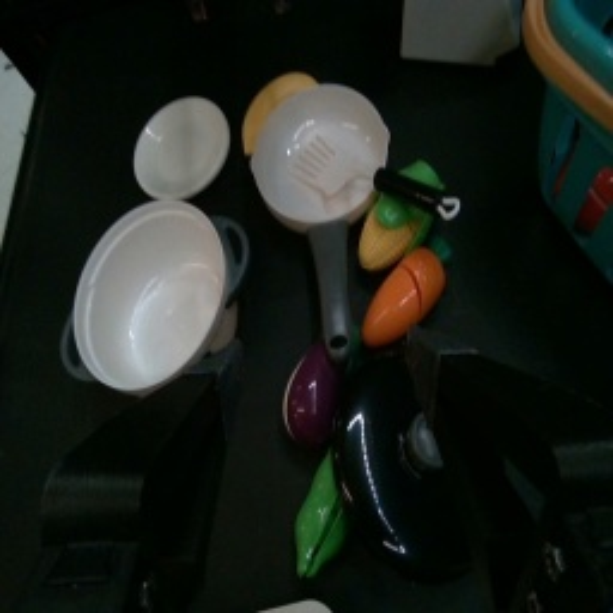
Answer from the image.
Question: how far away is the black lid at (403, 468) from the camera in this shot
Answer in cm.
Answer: Maybe 23.0 centimetres.

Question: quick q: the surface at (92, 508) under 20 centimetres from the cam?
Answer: yep

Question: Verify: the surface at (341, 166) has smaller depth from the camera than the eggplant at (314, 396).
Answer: nope

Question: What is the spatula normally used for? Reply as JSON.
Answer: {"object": "spatula", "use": "turning and lifting food while cooking"}

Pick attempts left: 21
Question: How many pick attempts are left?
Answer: There are 21 pick attempts left.

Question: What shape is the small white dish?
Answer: The small white dish is round.

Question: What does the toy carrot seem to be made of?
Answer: Painted wood or plastic

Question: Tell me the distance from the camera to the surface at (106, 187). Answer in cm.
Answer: The depth is 40.1 centimetres.

